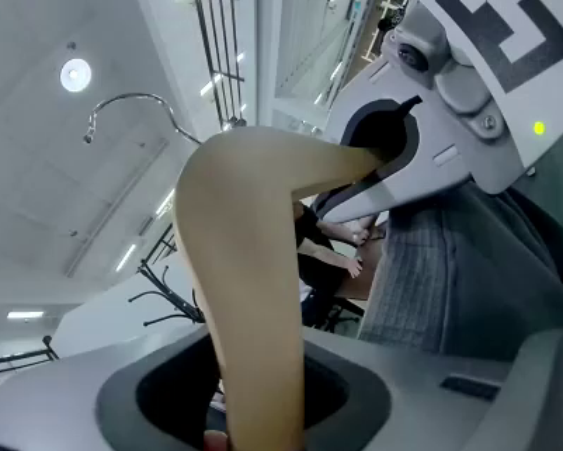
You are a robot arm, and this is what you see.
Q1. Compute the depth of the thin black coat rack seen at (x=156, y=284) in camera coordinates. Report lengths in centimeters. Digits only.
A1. 86.8

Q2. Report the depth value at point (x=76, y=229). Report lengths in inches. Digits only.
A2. 144.9

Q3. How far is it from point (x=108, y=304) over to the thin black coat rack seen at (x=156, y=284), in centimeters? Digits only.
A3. 279.9

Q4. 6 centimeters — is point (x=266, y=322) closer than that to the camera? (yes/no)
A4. No

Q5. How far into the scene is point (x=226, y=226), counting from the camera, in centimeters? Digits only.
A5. 8.7

